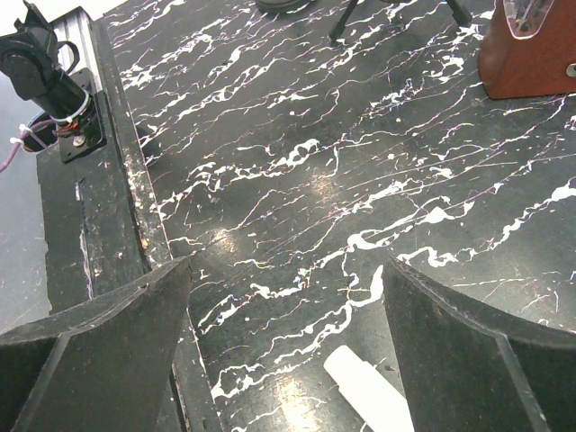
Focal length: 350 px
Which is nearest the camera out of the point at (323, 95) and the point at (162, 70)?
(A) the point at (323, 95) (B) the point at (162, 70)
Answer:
A
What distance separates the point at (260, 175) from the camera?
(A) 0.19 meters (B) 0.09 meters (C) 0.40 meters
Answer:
C
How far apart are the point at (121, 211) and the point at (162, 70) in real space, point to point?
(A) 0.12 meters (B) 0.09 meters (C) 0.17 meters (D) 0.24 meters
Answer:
D
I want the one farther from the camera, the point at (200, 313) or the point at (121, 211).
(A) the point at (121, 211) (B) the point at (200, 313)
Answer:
A
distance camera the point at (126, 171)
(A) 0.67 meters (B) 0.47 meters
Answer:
B
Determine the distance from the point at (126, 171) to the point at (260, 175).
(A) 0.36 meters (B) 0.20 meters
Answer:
B
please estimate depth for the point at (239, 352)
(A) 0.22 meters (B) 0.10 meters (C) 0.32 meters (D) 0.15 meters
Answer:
C
